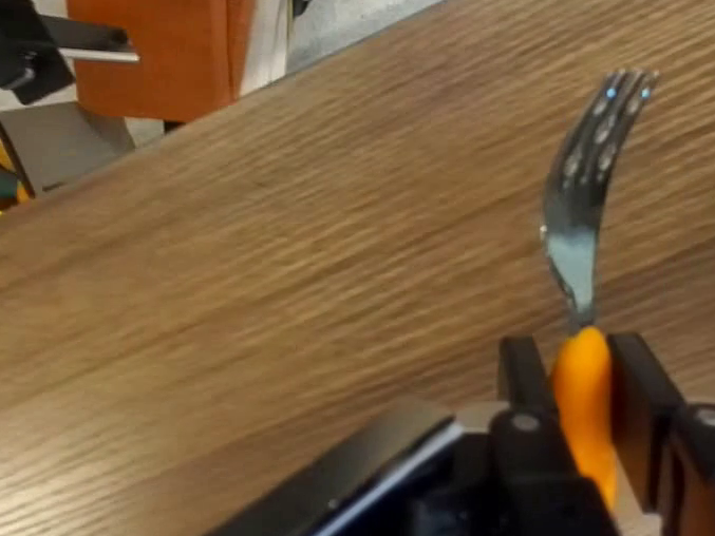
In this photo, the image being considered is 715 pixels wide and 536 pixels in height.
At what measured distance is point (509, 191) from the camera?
26.1cm

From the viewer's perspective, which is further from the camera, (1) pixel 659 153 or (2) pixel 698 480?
(1) pixel 659 153

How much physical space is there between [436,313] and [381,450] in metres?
0.163

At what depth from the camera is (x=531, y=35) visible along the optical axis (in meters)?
0.248

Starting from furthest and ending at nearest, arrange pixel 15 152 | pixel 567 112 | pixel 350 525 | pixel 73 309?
pixel 15 152 → pixel 73 309 → pixel 567 112 → pixel 350 525

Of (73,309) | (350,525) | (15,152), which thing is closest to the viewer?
(350,525)

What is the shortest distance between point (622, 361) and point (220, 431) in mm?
188

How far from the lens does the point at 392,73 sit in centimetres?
25.5

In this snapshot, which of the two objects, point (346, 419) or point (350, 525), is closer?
point (350, 525)

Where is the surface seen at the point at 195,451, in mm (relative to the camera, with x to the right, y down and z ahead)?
(-60, 69, 297)

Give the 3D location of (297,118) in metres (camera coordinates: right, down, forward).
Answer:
(-0.019, -0.049, 0.262)

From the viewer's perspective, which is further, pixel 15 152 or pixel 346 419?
pixel 15 152

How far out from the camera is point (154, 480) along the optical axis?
0.302 m

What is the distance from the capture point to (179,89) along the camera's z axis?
2.866ft

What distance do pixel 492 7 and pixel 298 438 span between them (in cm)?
16.7

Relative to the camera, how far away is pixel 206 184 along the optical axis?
27.0cm

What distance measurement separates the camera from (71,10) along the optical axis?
0.849 meters

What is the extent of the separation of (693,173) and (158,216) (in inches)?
7.19

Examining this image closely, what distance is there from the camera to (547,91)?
0.252m

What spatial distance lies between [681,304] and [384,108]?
0.125 m

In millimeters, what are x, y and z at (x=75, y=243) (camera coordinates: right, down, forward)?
(-96, -8, 280)

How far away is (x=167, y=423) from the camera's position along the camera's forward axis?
295mm

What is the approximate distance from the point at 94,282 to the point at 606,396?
201 millimetres
